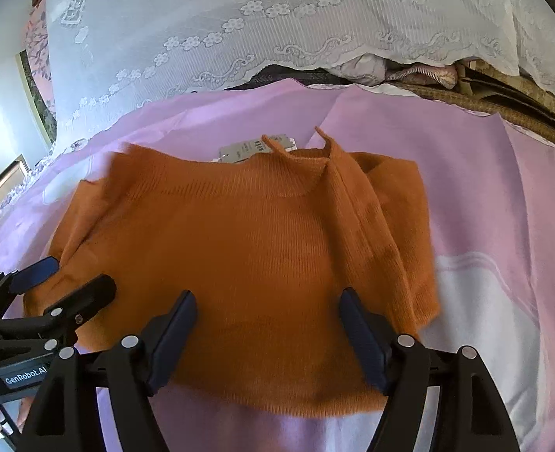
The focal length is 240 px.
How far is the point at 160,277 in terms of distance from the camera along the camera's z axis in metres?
0.130

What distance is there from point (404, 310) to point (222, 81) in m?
0.609

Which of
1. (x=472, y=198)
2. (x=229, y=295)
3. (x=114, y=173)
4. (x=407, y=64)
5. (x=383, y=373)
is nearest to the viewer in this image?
(x=383, y=373)

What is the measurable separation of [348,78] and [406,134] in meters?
0.282

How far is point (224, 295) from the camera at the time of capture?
121mm

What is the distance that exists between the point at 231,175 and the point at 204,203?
1.48 inches

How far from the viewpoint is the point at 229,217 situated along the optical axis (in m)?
0.162

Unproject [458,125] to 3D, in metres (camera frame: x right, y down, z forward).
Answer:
(0.231, -0.128, 0.222)

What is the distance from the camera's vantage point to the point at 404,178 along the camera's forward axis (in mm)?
156

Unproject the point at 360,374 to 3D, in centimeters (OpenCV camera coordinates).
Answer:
(3.7, 6.5, 8.7)

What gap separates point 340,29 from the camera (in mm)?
350

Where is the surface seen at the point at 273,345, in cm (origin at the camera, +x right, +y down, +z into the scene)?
(-0.1, 5.5, 10.2)

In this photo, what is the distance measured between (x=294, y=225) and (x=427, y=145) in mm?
182

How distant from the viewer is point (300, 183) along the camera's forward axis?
17.9cm

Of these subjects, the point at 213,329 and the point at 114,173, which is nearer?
the point at 213,329

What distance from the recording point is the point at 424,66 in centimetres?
32.9

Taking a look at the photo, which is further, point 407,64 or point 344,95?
point 407,64

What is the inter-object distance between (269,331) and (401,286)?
2.65 inches

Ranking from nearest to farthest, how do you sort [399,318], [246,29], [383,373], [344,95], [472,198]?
[383,373] < [399,318] < [472,198] < [344,95] < [246,29]

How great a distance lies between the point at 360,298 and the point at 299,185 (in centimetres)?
9.8

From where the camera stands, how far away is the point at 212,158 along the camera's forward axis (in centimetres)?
28.0

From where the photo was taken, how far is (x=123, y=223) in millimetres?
174

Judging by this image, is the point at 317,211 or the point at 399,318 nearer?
the point at 399,318
